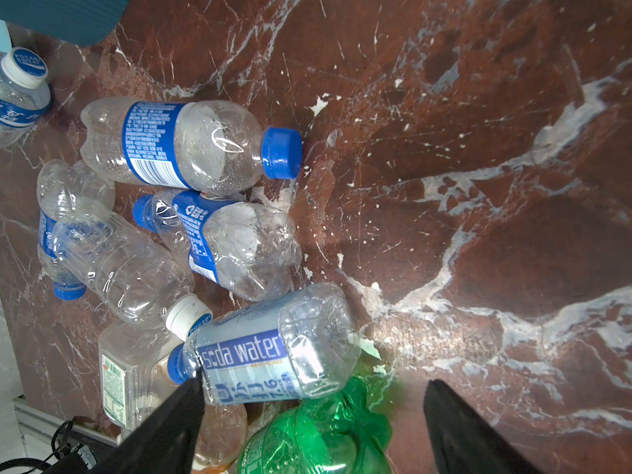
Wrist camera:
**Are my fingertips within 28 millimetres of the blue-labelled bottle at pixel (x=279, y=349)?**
Nope

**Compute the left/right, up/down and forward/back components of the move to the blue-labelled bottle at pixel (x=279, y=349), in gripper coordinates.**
16 millimetres to the left; 32 millimetres down; 47 millimetres forward

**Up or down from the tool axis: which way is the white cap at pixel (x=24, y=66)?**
Up

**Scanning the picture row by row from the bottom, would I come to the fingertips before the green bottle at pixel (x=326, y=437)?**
Nope

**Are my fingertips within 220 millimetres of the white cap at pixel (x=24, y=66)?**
Nope

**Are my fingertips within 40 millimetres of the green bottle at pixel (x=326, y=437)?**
Nope

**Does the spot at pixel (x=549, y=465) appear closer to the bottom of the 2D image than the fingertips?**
Yep

